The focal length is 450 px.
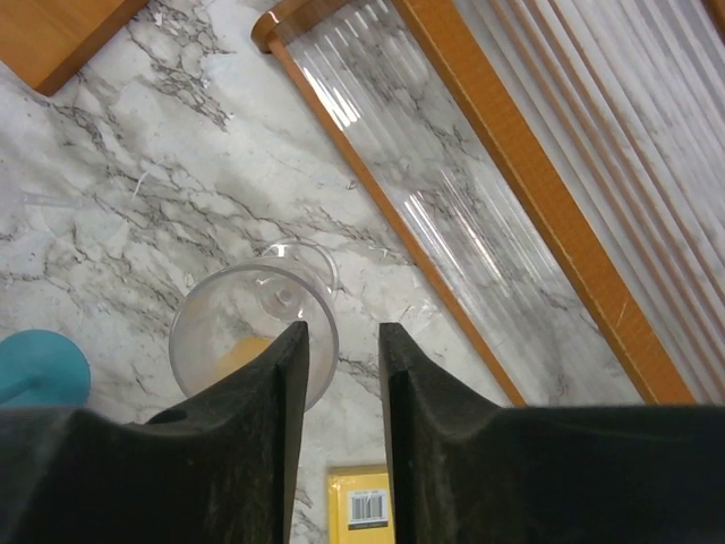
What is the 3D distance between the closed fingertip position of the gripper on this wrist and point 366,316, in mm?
209

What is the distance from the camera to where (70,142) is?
32.4 centimetres

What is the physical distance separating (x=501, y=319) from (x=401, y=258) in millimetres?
98

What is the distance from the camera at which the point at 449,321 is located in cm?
36.4

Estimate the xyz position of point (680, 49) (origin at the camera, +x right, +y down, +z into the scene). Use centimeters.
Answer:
(25.8, -18.4, 36.1)

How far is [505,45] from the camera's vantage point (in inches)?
13.70

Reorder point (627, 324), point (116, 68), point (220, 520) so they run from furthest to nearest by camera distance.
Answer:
point (116, 68)
point (627, 324)
point (220, 520)

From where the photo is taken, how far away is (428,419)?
0.070 meters

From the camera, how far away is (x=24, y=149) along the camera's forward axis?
32.1 centimetres

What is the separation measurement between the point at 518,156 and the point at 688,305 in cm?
30.1

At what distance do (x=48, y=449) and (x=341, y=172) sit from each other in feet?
1.069

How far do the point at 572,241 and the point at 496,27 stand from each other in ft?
0.754

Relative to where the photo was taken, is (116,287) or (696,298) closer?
(116,287)

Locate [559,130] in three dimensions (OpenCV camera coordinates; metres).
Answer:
(0.158, -0.116, 0.360)

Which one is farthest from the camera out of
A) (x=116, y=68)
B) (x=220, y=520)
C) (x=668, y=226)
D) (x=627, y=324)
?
(x=668, y=226)

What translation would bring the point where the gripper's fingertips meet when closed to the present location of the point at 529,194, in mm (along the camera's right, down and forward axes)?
(80, -53, 47)

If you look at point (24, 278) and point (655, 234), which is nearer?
point (24, 278)

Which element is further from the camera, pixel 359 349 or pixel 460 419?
pixel 359 349

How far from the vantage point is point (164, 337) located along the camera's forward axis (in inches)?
13.56

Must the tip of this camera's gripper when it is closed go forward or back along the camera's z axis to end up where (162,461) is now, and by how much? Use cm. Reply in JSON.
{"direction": "back", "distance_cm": 10.5}

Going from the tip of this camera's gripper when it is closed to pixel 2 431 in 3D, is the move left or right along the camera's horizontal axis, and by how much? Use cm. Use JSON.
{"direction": "left", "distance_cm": 2.1}

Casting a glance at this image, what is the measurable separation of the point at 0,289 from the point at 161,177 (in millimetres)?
146

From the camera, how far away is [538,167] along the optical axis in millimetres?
196

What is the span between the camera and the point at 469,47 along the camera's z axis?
188 mm

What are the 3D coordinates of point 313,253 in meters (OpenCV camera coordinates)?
(-0.040, -0.016, 0.349)

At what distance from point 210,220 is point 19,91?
0.527 ft

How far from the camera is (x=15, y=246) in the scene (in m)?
0.327
